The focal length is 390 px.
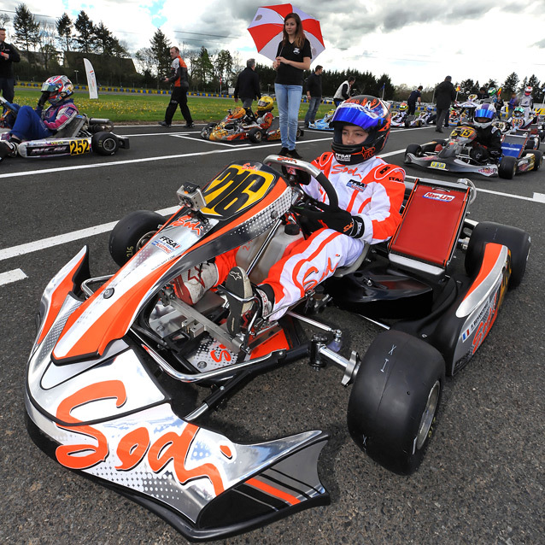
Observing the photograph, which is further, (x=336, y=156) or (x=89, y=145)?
(x=89, y=145)

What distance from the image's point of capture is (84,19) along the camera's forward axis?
55031mm

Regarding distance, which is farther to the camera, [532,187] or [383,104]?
[532,187]

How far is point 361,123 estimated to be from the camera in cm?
228

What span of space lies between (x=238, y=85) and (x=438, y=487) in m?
10.1

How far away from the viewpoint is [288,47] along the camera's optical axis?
598cm

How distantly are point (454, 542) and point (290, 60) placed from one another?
245 inches

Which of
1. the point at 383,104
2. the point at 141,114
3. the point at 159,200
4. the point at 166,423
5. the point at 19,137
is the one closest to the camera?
the point at 166,423

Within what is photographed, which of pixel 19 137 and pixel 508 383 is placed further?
pixel 19 137

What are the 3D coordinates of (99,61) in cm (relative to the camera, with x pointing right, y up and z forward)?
(-2076, 2537, 4719)

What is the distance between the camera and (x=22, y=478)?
4.57 ft

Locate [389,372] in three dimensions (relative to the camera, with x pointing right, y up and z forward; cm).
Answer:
(42, -36, 141)

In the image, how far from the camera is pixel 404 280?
216cm

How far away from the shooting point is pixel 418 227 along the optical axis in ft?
7.64

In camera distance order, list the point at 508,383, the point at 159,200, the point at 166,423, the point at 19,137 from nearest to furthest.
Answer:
the point at 166,423 → the point at 508,383 → the point at 159,200 → the point at 19,137

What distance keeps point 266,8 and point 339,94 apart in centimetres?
445

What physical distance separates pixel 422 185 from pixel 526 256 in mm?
858

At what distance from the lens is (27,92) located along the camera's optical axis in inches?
824

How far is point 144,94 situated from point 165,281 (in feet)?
119

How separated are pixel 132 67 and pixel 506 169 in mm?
54011

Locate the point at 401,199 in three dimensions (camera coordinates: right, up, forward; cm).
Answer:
(77, 44, 234)

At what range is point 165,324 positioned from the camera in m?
1.85

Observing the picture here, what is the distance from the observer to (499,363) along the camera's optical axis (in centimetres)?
215
